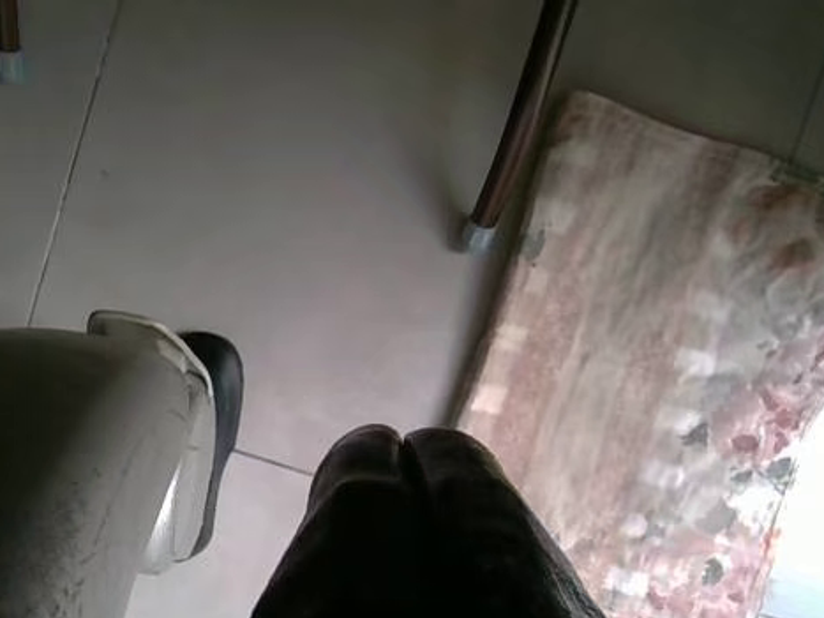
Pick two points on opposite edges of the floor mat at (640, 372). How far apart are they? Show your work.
Actual span ~ 31.1 cm
Edges: (492, 321), (809, 430)
Apparent span = sqrt((809 - 492)**2 + (430 - 321)**2) = 335 px
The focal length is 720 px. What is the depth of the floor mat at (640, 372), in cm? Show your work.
Distance = focal length * actual span / apparent span = 720 * 31.1 / 335 = 66.8 cm
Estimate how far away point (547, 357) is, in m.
0.630
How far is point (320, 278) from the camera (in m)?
0.622
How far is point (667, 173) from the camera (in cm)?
61.1
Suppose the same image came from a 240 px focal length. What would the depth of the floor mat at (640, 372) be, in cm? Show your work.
Distance = focal length * actual span / apparent span = 240 * 31.1 / 335 = 22.3 cm
